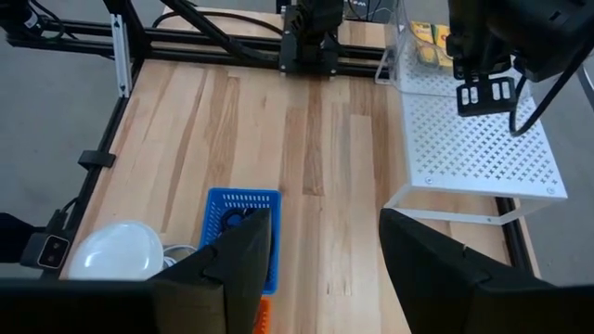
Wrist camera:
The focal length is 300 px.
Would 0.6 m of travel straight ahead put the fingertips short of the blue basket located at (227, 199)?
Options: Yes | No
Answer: No
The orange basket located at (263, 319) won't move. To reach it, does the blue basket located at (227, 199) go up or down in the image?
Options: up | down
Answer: down
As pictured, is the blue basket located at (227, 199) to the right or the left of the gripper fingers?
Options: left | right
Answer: left
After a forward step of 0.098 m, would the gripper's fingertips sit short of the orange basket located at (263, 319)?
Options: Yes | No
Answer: Yes
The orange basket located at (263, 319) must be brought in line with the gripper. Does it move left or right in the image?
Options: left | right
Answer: right
